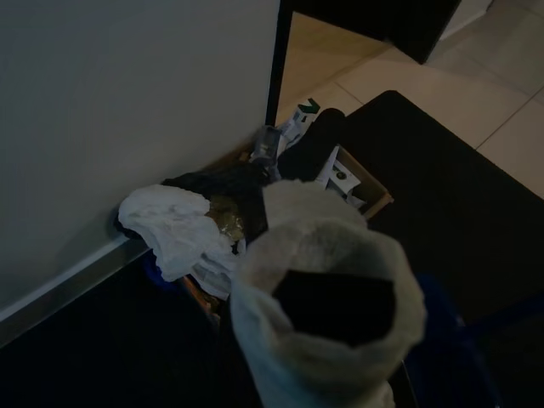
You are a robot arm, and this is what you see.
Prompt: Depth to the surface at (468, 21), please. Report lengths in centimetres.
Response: 130.9

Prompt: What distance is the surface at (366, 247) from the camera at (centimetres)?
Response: 9.6

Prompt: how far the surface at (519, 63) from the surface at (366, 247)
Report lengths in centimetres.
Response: 166.6

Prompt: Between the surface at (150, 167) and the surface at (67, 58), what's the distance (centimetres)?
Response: 25.2

